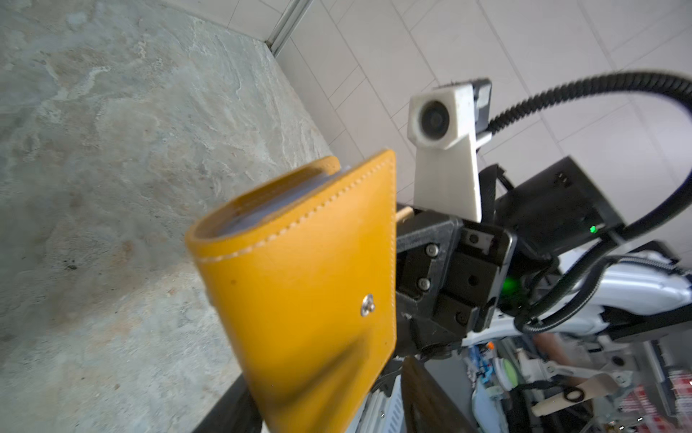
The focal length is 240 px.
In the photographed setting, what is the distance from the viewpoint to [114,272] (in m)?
0.242

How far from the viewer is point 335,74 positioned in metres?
0.700

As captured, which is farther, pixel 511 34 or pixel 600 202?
pixel 511 34

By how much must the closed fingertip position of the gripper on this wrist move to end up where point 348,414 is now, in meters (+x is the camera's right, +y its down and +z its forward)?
(0.007, 0.020, 0.006)

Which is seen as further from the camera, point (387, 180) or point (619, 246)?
point (619, 246)

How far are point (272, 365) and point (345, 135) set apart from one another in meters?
0.754

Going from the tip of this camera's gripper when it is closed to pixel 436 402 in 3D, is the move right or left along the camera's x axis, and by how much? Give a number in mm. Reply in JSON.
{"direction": "right", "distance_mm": 30}

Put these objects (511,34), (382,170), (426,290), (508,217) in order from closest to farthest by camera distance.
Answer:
(382,170), (426,290), (508,217), (511,34)

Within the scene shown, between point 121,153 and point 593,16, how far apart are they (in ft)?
2.682

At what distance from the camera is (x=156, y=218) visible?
0.959 ft

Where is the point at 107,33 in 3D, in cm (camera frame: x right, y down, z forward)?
(-32.6, -26.9, 35.0)

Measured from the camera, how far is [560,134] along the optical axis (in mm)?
524

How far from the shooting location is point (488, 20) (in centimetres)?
51.9

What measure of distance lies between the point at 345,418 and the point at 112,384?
0.756 feet

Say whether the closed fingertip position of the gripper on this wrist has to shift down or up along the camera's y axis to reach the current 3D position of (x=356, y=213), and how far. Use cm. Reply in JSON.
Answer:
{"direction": "up", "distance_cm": 5.5}

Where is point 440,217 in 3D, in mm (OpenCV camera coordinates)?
(68, -7, 153)

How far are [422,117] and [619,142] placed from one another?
0.630m

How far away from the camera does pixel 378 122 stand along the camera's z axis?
693mm

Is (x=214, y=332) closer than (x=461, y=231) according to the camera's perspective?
No

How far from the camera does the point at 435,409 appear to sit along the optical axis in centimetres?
6.6

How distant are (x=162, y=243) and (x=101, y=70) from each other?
0.789 ft

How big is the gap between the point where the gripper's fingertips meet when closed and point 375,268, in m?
0.042

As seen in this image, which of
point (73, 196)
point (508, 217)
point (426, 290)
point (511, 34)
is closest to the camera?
point (426, 290)

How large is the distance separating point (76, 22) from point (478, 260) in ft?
1.786

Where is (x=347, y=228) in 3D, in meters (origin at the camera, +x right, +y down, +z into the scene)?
(0.004, -0.001, 0.070)

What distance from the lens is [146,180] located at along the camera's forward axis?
0.303 meters

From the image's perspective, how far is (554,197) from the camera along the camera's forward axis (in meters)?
0.178
